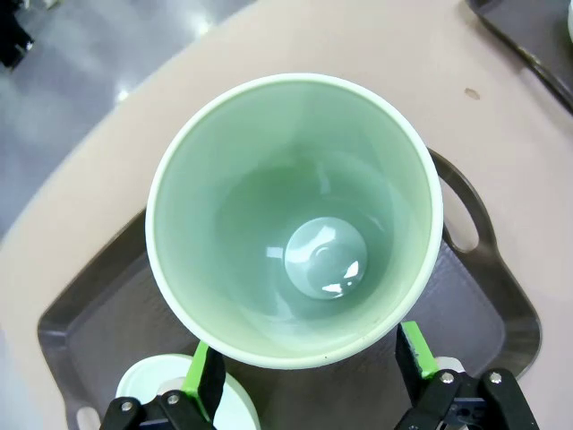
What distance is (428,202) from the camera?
0.277ft

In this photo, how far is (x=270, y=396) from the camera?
224 millimetres

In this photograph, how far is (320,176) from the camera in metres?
0.149

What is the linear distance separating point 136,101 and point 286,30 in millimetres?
173

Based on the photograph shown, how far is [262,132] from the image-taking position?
0.113 meters

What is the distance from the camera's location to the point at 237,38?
305mm

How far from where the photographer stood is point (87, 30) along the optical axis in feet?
4.831

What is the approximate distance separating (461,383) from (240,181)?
0.109m

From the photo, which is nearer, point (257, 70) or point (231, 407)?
point (231, 407)

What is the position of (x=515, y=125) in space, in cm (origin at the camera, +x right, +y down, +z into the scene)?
(23.9, -9.8, 26.0)

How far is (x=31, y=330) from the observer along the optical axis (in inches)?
9.95

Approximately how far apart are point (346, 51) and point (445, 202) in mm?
175

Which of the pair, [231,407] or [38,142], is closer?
[231,407]

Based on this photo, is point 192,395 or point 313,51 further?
point 313,51

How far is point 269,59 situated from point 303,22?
0.064 meters

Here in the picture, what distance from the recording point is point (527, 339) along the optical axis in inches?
7.65

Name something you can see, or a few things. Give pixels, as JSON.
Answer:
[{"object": "cup", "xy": [295, 216]}]

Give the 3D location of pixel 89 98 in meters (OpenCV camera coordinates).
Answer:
(-0.945, -0.609, 1.339)
